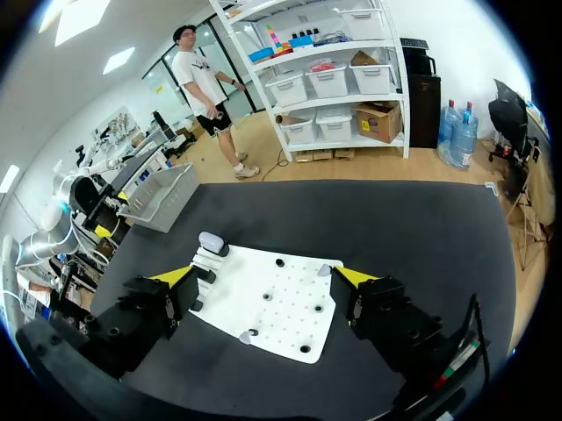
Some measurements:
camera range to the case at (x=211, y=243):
0.32 meters
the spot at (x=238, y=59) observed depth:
2.60 meters
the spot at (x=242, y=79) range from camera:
2.93 meters
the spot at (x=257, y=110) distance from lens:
3.39 meters
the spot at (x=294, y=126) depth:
1.50 meters
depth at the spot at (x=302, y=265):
0.28 meters
